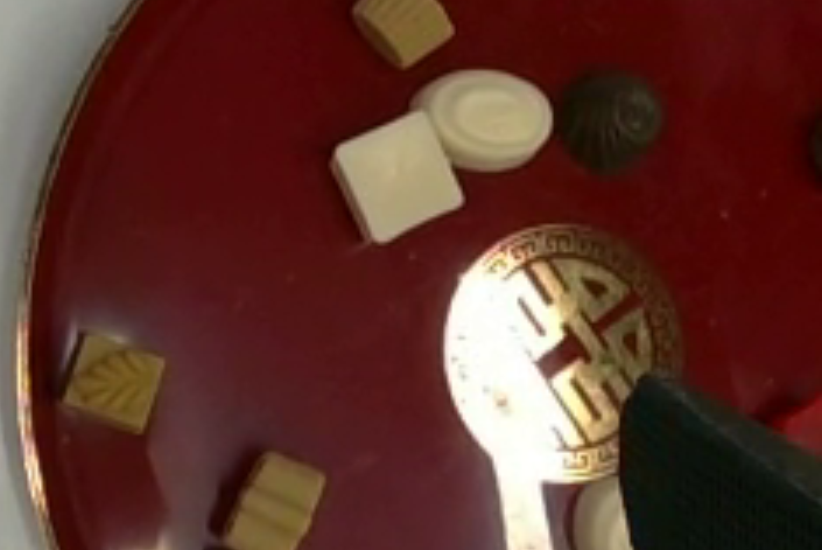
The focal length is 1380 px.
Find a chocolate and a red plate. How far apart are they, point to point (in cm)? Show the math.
Chocolate: at (613, 113), depth ≈ 37.4 cm
Red plate: at (201, 239), depth ≈ 35.7 cm
Gap in the image plane ≈ 11.7 cm
Depth gap = 37.4 − 35.7 = 1.7 cm
Distance = √(gap in the image plane² + depth gap²) = √(11.7² + 1.7²) = 11.8 cm
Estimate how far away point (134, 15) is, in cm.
33.9
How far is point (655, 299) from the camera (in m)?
0.382
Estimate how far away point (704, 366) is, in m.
0.383
